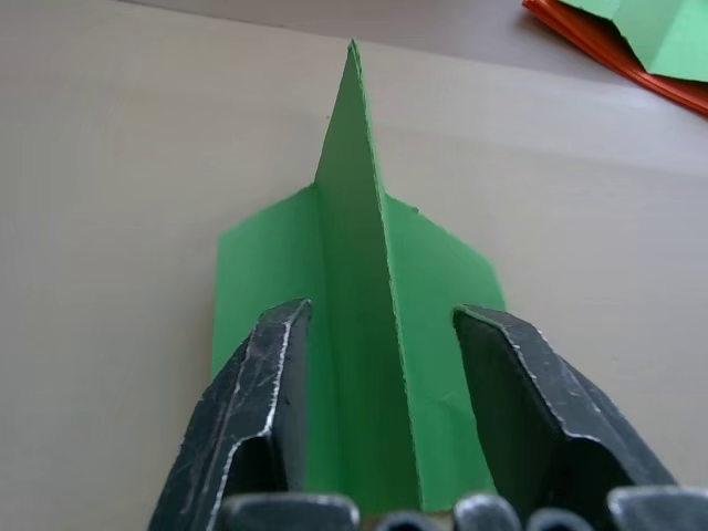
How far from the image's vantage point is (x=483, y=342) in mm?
79

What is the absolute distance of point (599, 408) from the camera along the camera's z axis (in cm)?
6.1

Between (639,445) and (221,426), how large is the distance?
0.056 metres

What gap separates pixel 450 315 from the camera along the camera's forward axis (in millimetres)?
122

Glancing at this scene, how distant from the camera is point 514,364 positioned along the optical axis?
0.068m

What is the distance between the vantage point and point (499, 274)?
0.458 ft

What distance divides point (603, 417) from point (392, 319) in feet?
0.132

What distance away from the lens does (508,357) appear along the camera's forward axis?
7.0 centimetres

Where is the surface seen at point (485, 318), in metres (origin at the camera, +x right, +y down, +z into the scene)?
(0.025, 0.011, 0.082)

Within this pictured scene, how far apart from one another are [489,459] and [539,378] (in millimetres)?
22

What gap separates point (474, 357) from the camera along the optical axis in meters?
0.084

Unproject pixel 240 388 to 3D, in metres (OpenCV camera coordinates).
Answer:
(-0.017, 0.019, 0.064)

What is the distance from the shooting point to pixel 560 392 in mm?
62

